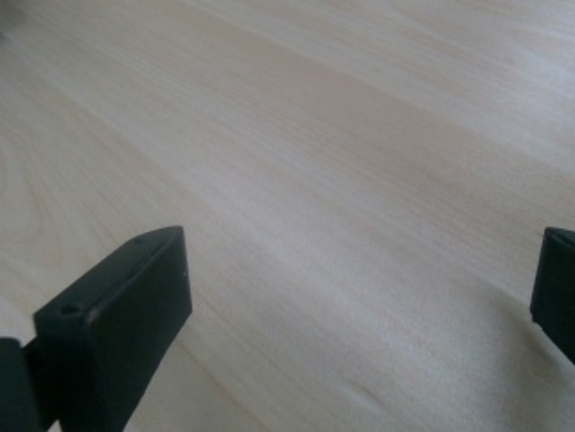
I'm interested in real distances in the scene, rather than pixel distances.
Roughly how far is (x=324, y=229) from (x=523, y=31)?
132 millimetres

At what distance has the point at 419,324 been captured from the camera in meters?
0.103

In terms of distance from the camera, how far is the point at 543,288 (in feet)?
0.259

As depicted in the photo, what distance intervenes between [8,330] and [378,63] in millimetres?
163

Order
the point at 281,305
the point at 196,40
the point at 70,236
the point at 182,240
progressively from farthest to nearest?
the point at 196,40 > the point at 70,236 > the point at 281,305 > the point at 182,240

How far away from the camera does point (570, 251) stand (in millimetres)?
71

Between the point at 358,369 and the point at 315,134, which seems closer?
the point at 358,369

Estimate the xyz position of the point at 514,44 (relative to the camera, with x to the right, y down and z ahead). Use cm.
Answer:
(9.8, -7.4, 15.9)

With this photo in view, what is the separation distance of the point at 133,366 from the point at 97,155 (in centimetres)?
11.4

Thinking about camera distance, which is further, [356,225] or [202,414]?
[356,225]

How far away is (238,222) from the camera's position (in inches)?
5.18

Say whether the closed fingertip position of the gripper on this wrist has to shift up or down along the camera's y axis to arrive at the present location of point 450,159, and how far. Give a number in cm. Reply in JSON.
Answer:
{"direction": "up", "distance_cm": 2.6}

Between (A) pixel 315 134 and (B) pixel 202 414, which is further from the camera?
(A) pixel 315 134

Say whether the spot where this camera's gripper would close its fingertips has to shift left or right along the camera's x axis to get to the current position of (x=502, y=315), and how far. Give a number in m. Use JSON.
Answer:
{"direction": "right", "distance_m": 0.039}

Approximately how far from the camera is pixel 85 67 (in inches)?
7.74

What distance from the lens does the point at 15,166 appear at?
164 mm

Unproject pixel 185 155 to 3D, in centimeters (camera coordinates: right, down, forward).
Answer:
(-3.8, -2.3, 15.3)

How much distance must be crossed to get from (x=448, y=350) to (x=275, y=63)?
137 millimetres

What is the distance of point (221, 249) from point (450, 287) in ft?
0.230

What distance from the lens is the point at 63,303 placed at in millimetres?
61

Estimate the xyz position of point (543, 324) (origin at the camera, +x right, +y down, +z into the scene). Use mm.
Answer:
(62, 26, 89)

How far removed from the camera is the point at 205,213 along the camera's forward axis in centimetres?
13.6

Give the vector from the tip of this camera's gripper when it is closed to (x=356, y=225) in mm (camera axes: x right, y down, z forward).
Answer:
(3, -3, 12)

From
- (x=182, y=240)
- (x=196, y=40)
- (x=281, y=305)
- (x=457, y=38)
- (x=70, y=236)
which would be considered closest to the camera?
(x=182, y=240)

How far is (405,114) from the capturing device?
0.146 m

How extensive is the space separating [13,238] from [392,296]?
130 mm

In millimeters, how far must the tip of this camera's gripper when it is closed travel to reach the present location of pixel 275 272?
26
